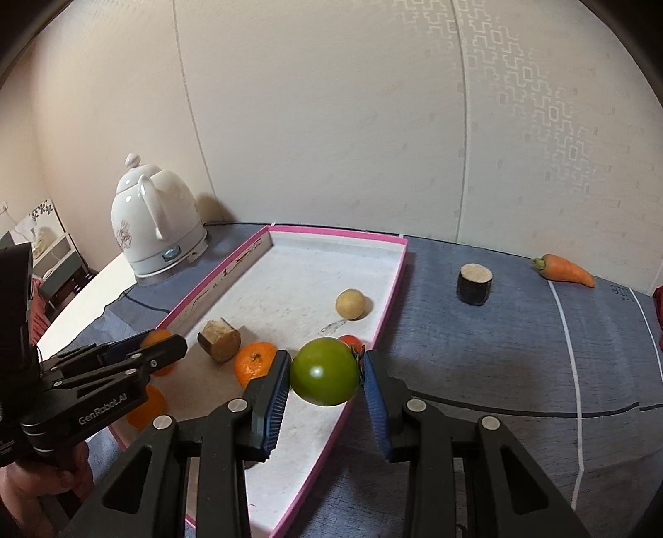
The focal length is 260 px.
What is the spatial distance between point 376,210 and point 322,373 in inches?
10.09

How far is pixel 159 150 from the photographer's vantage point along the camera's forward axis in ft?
1.225

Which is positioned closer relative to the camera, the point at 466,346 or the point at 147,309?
the point at 466,346

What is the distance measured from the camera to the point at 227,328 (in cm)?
19.8

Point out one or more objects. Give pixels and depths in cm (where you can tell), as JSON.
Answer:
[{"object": "carrot", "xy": [565, 271]}, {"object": "green tomato", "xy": [325, 370], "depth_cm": 10.4}]

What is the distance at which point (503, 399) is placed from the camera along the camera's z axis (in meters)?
0.140

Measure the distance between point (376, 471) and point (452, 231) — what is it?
273 millimetres

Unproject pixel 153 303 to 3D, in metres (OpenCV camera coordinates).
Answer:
(-0.231, 0.020, 0.285)

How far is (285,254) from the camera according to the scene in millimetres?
320

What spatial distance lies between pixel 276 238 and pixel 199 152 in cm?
22.2

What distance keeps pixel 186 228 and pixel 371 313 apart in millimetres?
292

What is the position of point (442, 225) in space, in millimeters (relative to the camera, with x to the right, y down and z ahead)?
(143, -79, 284)

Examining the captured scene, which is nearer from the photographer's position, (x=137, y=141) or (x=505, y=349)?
(x=505, y=349)

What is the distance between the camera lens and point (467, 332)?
192 millimetres

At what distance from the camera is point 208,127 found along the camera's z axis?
311mm

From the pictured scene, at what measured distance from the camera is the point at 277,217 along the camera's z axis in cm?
38.3

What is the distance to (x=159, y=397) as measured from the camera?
160 millimetres

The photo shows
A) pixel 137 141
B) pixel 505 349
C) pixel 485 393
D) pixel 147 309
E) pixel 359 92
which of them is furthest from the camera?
pixel 137 141
